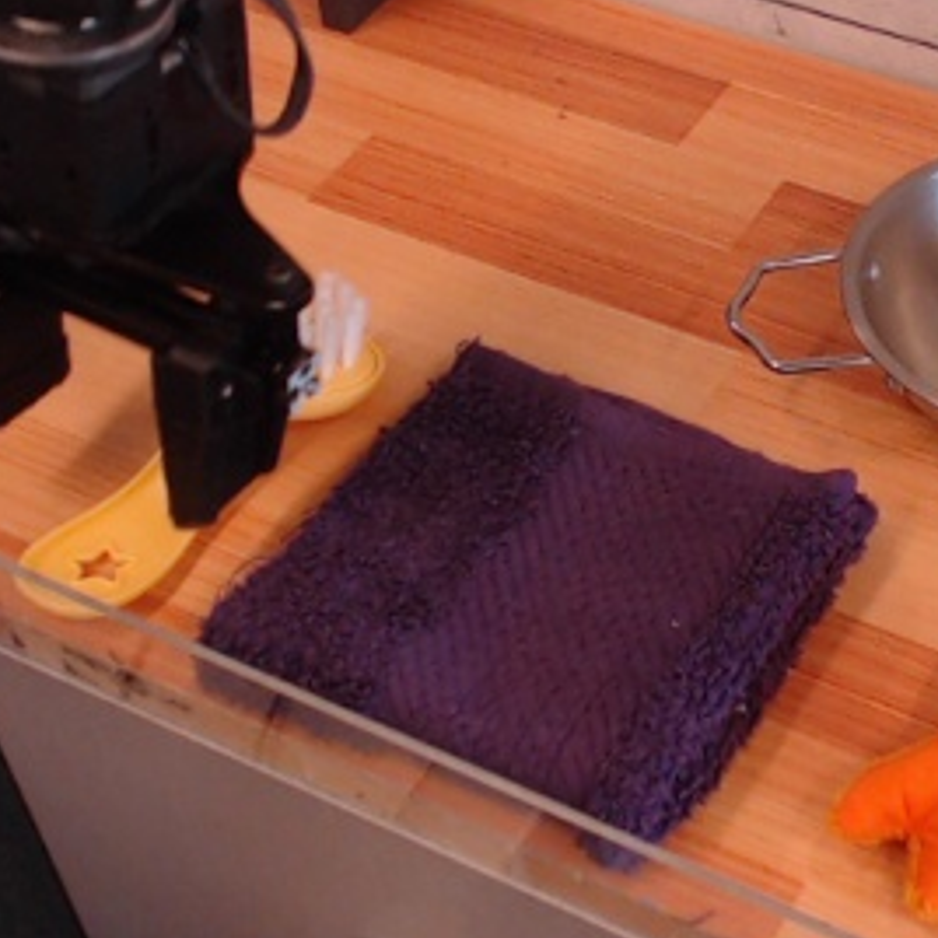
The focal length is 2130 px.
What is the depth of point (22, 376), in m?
0.461
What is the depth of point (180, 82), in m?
0.403
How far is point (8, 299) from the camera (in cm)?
44.8
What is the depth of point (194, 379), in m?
0.406
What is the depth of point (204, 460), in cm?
42.0
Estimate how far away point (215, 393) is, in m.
0.407
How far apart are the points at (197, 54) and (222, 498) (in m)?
0.089
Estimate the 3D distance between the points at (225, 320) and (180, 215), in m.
0.024
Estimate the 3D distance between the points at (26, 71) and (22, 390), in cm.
11.1
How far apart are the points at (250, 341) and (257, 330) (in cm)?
0.2
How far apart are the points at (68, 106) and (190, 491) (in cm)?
8.6
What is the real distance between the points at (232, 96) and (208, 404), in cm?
6.2
